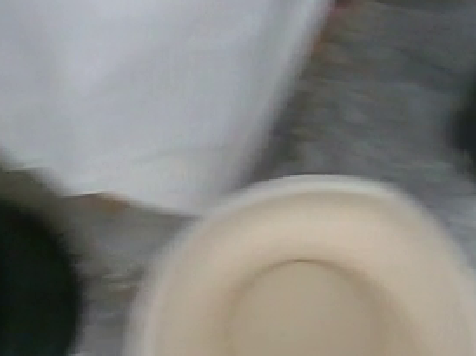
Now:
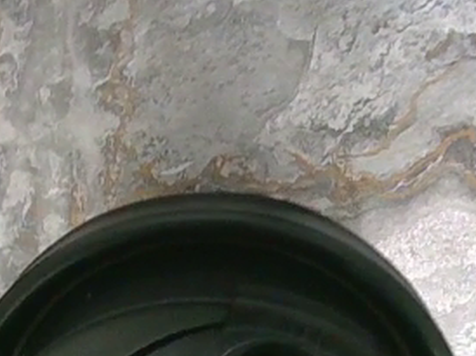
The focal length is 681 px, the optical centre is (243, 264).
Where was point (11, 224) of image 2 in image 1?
out of view
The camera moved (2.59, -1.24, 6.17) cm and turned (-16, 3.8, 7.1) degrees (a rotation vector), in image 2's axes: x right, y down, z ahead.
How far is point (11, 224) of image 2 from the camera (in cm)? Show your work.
In image 1: out of view, so can't triangulate
Estimated depth ≈ 21.6 cm
